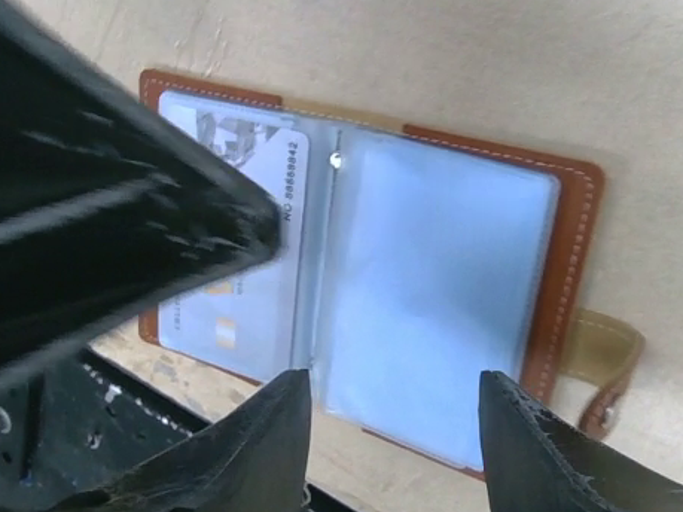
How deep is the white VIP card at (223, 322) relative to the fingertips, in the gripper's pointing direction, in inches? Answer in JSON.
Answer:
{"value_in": 2.5}
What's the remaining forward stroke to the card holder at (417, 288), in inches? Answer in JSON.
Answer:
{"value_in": 1.8}
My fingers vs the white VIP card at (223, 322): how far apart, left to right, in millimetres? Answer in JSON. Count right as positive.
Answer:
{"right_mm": -60}
